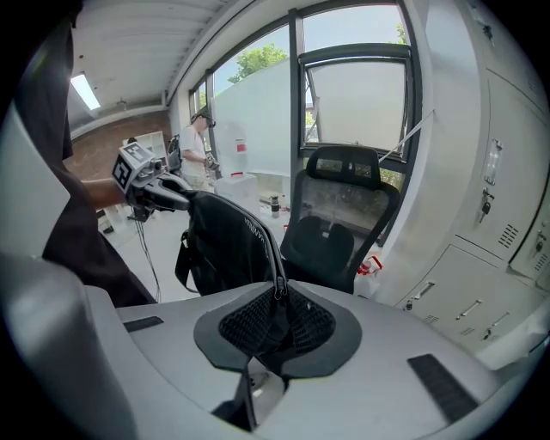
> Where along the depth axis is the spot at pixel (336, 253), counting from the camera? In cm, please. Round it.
I'd say 57 cm.
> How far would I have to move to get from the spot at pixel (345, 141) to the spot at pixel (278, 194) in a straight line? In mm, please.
Around 937 mm, point to point.
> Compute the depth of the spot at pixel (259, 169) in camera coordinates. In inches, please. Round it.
It's 62 in away.
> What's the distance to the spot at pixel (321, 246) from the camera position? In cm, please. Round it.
It's 62 cm away.
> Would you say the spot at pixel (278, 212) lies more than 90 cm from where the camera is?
Yes.
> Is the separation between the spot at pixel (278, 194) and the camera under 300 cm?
Yes.
